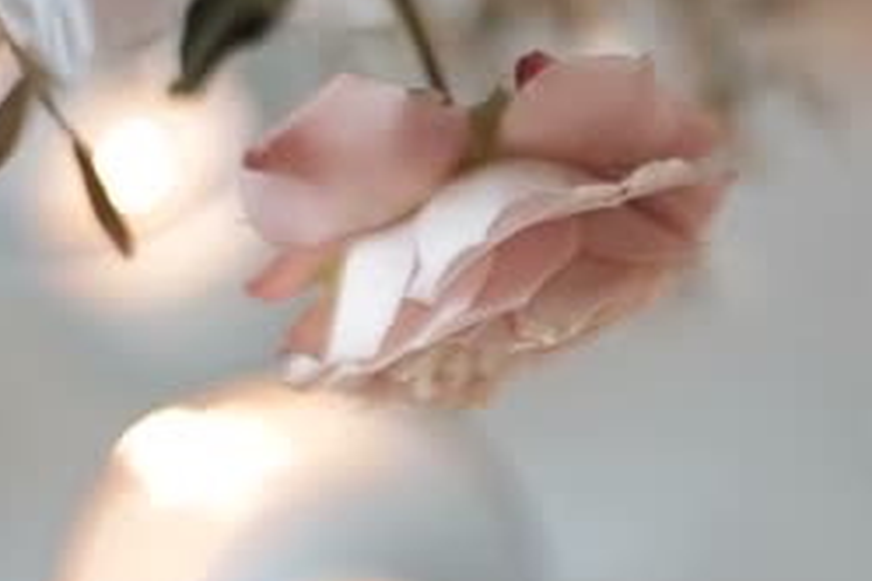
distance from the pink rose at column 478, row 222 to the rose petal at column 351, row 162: 1.9 cm.
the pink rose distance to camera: 30.4 cm.
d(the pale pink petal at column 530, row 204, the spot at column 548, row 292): 1.6 cm.
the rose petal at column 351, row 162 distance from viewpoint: 31.0 cm.
